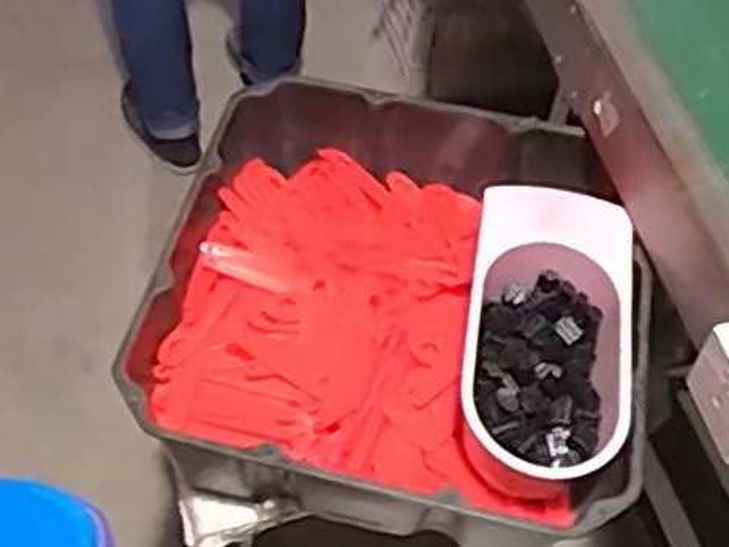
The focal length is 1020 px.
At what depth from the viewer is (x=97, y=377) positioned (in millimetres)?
1629

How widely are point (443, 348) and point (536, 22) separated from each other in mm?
996

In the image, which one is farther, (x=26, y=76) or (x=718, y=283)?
(x=26, y=76)

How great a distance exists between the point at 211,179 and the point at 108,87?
3.015 ft

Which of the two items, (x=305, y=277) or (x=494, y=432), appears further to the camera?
(x=305, y=277)

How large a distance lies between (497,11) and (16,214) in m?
0.930

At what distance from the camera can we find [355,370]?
3.039 feet

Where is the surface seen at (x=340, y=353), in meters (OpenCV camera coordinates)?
(-0.022, 0.073, 0.931)

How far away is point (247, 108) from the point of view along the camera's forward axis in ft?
3.393

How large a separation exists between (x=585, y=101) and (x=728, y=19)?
192mm

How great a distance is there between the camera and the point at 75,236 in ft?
5.930

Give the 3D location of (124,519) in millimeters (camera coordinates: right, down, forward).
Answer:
(-348, 356, 1485)

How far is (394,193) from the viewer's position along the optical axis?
1079 mm

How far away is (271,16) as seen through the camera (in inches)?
64.07

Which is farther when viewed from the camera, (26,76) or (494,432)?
(26,76)

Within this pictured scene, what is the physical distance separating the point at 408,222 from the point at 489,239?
0.145 metres

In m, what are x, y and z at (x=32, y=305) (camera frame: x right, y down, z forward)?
(-0.572, 0.056, 1.771)

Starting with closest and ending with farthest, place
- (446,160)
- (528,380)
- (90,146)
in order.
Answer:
(528,380), (446,160), (90,146)

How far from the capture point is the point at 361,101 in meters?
1.062

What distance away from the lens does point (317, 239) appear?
1.005 metres

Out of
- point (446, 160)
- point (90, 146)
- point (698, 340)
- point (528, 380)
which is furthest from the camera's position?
point (90, 146)

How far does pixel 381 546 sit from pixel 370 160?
2.089 ft

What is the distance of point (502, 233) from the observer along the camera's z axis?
3.057 feet
